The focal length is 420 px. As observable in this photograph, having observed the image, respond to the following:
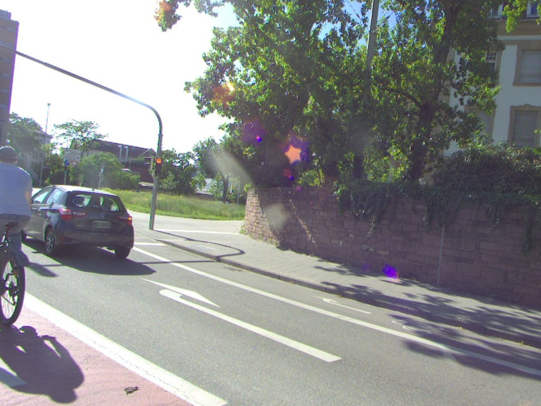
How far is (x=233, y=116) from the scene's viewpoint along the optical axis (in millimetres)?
18251

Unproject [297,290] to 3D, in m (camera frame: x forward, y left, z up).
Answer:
(9.24, -0.60, -1.84)

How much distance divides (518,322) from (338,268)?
5.68 meters

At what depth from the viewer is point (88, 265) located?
9.25 meters

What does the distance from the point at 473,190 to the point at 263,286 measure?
579cm

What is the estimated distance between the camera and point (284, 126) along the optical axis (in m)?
19.3

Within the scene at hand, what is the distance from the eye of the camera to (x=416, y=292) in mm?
9724

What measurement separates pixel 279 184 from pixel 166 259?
796 centimetres

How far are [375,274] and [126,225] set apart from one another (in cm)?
667

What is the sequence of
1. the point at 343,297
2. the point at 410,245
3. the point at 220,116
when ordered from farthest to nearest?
the point at 220,116 → the point at 410,245 → the point at 343,297

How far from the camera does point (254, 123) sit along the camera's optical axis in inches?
685

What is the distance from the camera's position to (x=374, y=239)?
12541 millimetres

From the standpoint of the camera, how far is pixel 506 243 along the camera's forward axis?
9.47 m

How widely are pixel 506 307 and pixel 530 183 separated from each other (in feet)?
10.0

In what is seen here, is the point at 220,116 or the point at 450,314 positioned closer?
the point at 450,314

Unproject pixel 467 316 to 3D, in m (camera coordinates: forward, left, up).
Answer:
(7.63, -3.77, -2.09)

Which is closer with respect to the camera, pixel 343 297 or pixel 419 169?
pixel 343 297

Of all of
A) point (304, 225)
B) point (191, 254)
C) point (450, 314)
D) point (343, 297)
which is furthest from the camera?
point (304, 225)

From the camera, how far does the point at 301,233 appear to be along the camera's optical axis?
15914 mm

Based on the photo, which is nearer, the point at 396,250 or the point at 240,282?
the point at 240,282

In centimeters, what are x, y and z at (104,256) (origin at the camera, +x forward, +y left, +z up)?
(1073, 394, -125)

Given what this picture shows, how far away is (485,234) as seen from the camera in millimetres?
9864

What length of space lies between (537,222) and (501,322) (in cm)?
294
